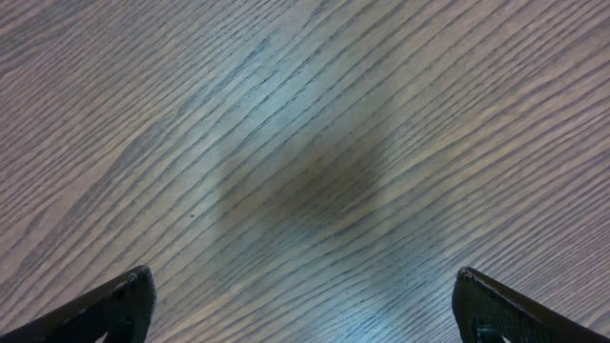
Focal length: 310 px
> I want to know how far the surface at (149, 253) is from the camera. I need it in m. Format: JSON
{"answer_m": 0.211}
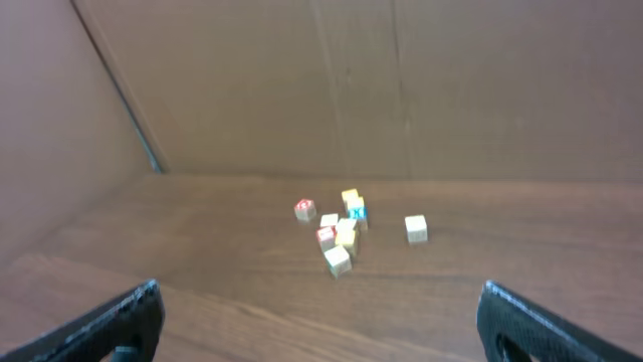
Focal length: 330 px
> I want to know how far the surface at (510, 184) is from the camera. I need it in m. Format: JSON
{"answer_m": 0.594}
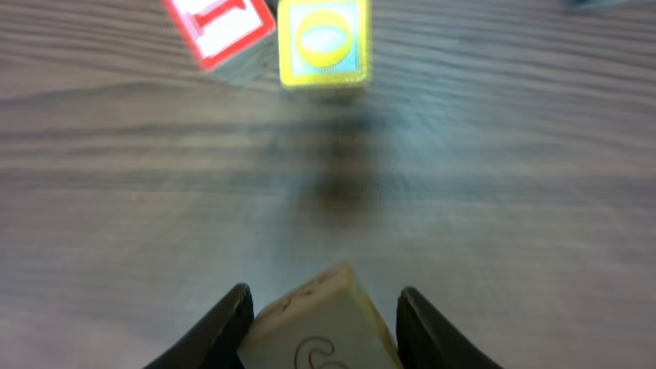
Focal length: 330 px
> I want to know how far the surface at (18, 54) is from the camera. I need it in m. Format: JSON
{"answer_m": 0.146}
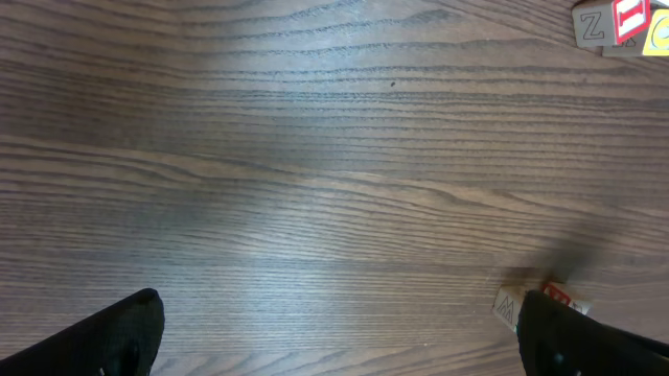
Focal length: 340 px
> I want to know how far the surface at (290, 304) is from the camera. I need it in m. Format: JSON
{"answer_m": 0.271}
